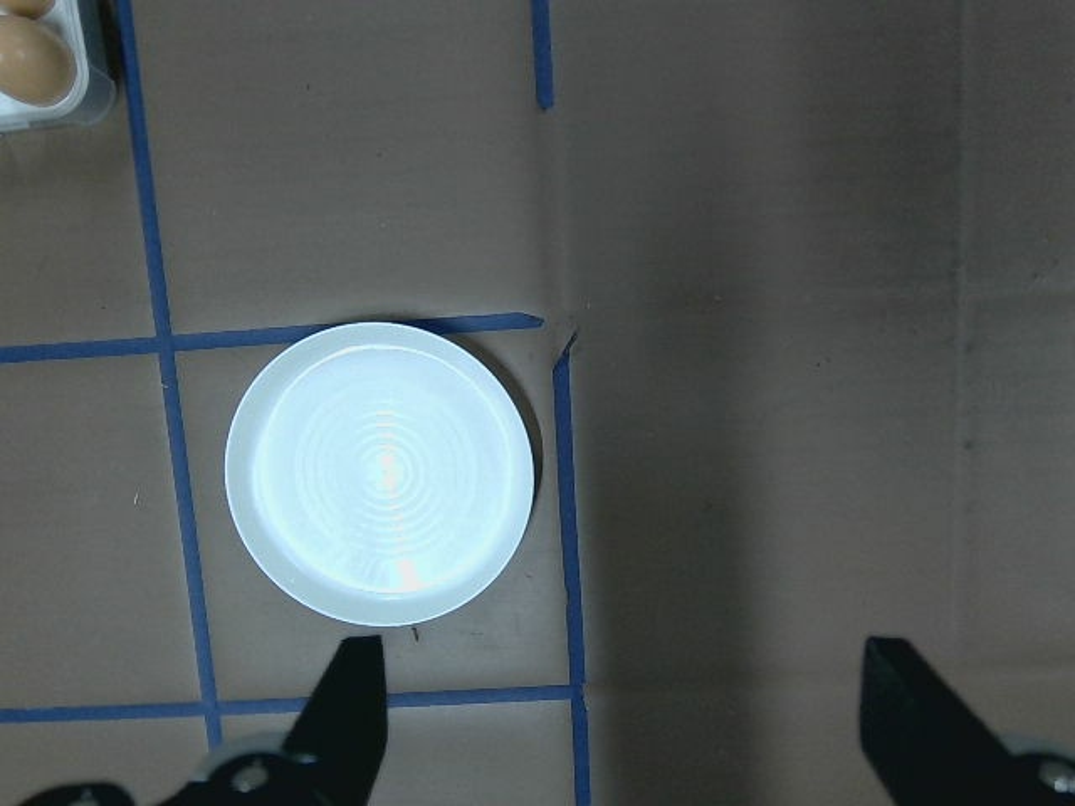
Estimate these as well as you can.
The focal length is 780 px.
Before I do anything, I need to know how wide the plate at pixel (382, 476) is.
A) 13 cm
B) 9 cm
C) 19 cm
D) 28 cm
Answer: C
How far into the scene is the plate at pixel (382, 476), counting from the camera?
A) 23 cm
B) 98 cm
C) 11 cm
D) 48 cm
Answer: D
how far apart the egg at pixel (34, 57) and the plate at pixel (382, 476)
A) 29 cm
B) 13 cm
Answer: A
